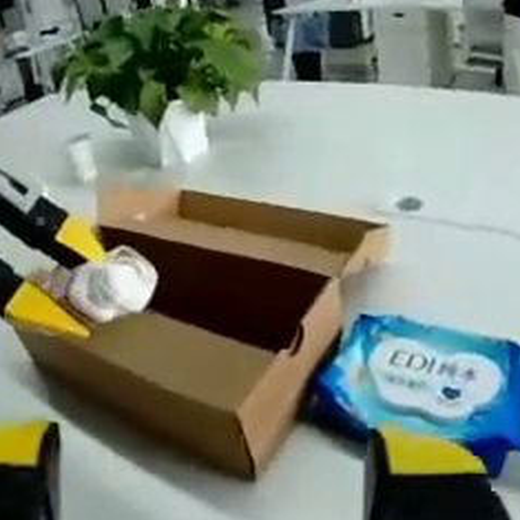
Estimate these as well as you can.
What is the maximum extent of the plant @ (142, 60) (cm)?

37 cm.

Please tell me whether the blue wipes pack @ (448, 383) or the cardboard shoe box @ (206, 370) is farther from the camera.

The cardboard shoe box.

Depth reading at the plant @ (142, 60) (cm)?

74 cm.

